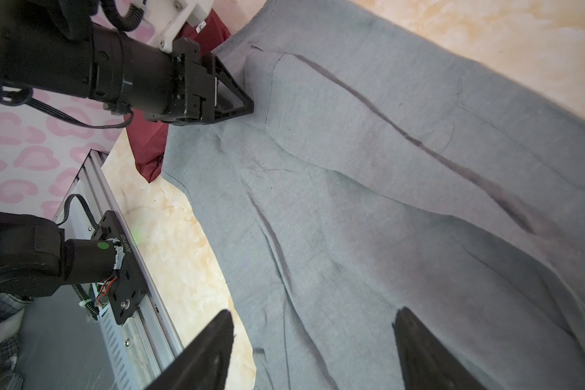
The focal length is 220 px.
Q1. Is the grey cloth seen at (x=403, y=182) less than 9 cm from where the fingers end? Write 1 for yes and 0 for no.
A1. 0

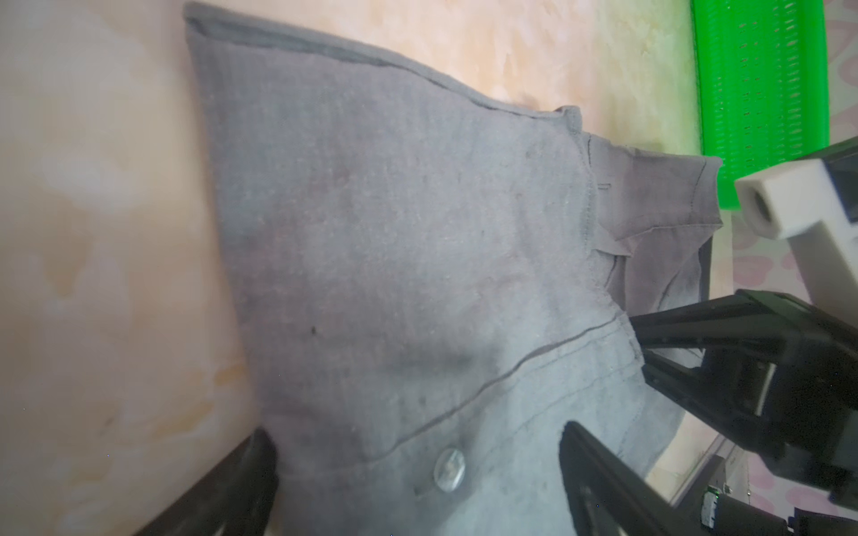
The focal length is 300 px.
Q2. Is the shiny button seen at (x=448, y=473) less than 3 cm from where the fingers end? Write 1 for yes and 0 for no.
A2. 1

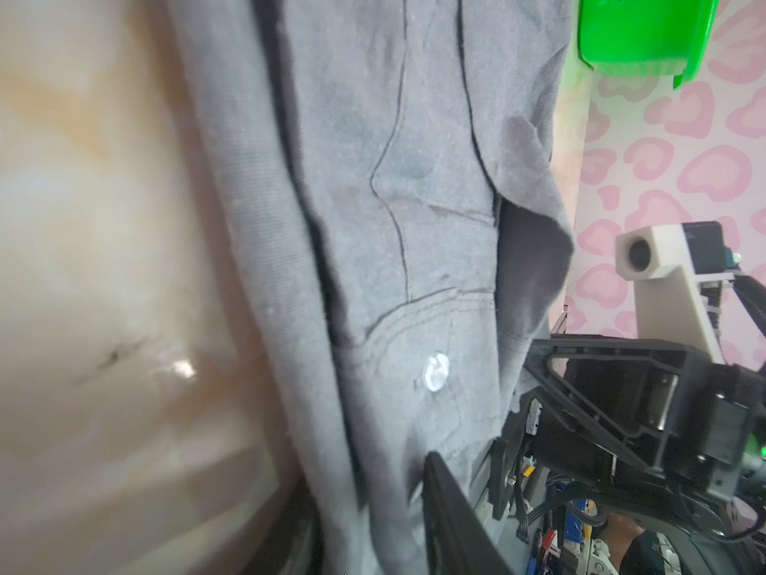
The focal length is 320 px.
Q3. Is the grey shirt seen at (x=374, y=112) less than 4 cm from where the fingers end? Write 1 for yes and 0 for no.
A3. 0

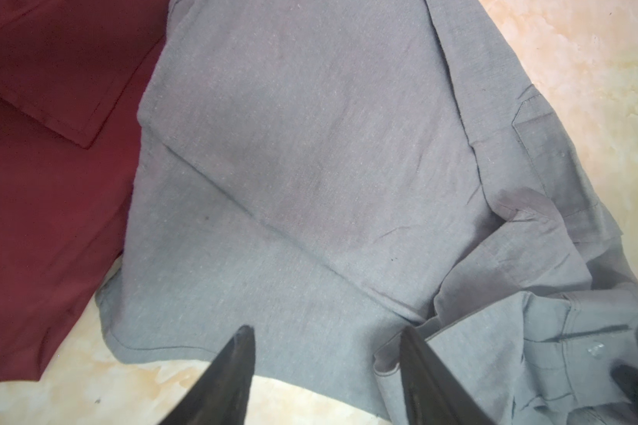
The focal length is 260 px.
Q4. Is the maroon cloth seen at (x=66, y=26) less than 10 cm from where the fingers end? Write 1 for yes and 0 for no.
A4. 0

